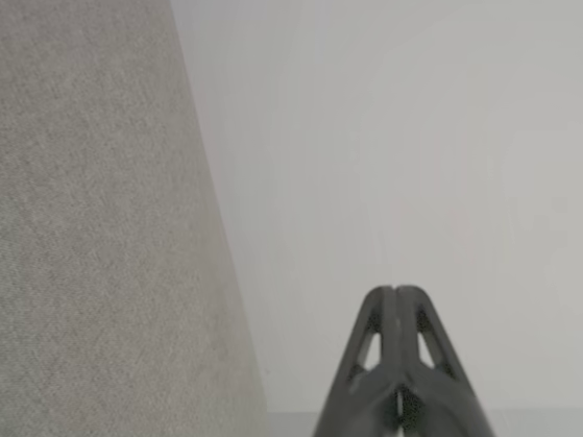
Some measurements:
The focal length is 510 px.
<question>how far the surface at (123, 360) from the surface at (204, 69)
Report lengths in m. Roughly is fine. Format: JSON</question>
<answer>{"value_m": 0.37}</answer>
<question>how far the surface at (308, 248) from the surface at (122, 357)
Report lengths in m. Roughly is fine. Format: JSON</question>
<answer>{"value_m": 0.42}</answer>
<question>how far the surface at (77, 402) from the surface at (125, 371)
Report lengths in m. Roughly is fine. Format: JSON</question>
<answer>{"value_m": 0.04}</answer>
